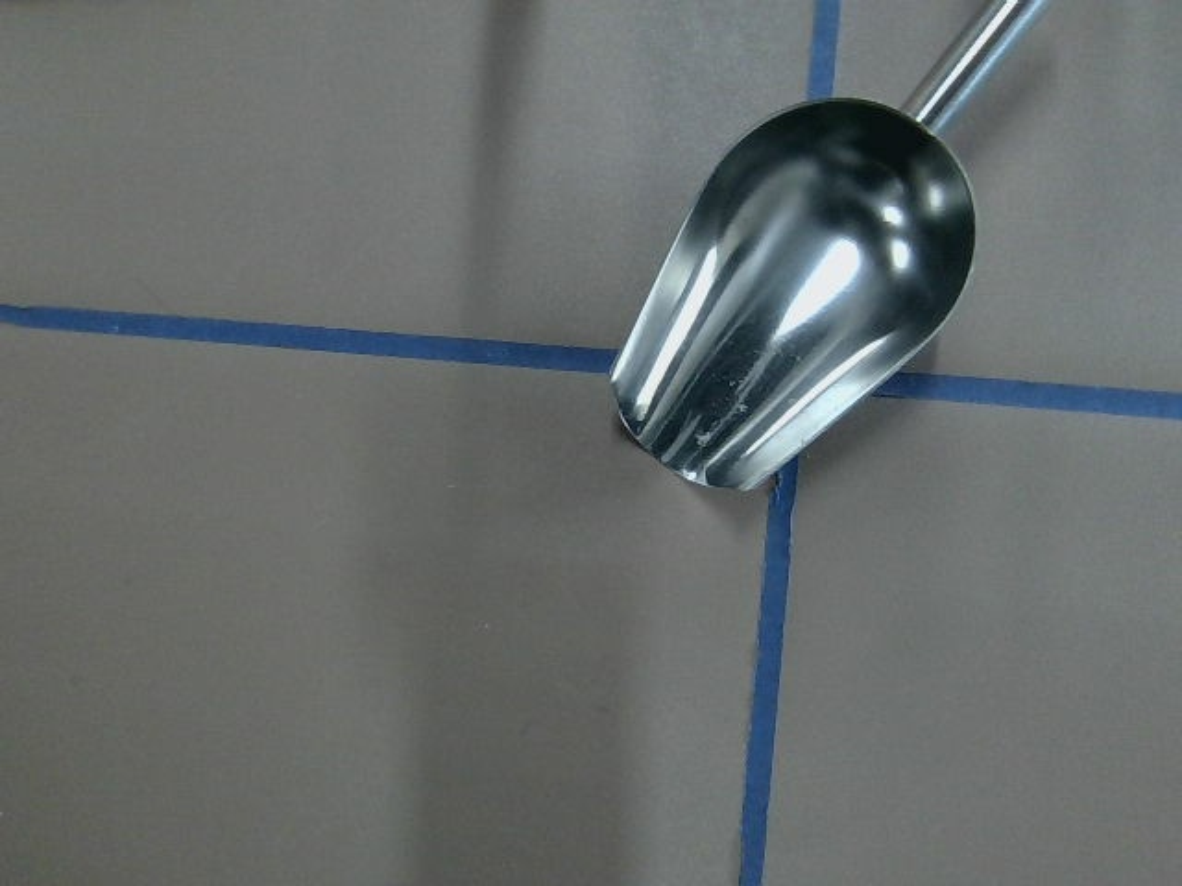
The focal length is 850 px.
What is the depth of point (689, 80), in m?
0.349
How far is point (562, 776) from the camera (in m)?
0.342
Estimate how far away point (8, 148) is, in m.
0.381
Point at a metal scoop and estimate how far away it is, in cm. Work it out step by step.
Location: (819, 263)
Edges: (722, 159), (959, 290)
Apparent size = sqrt((959 - 722)^2 + (290 - 159)^2) = 271 px
Physical size: about 9.5 cm
Distance from the camera = focal length * physical size / apparent size = 850 * 9.5 / 271 = 29.8 cm
